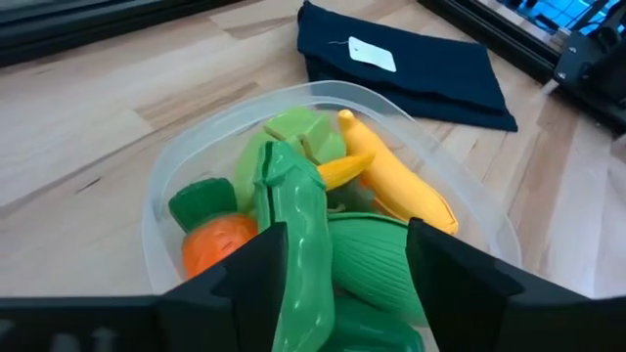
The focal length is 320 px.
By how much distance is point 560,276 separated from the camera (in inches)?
9.30

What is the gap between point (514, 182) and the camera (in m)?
0.284

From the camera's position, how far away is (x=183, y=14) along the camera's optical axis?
284 mm

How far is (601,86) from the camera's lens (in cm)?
38.8

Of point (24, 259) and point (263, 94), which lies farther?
point (263, 94)

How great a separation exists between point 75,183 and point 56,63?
10.3cm

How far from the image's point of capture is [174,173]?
7.57 inches

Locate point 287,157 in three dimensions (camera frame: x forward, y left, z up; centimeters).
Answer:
(13.9, 1.3, 0.9)

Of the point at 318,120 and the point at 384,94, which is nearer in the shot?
the point at 318,120

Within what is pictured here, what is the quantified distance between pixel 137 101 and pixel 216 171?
3.17 inches

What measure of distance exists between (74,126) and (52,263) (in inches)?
3.46

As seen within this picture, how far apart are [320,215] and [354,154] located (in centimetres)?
6.9

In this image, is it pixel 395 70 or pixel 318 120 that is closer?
pixel 318 120

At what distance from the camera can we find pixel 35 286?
14.5 centimetres

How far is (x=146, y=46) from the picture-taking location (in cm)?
25.1

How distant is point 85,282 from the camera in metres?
0.151

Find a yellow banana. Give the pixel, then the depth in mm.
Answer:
[406, 191], 187 mm

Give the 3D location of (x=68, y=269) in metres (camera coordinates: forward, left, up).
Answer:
(0.152, 0.120, -0.044)

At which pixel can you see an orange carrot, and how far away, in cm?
[221,240], 13.5 cm
